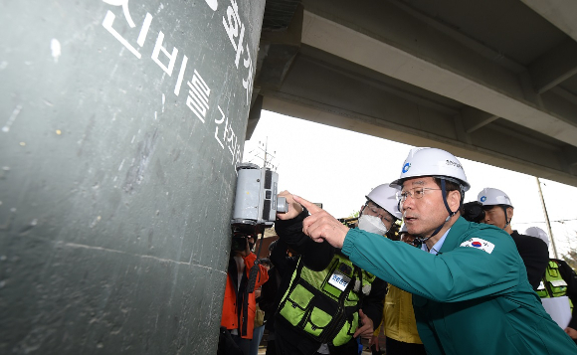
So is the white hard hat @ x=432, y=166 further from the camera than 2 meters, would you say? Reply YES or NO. NO
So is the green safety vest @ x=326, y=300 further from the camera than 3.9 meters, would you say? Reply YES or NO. NO
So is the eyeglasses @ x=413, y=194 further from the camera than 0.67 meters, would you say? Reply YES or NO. YES
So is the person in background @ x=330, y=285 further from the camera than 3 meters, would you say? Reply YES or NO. NO
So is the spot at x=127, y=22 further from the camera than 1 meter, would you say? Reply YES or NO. NO
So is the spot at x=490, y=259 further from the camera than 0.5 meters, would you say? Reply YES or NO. YES
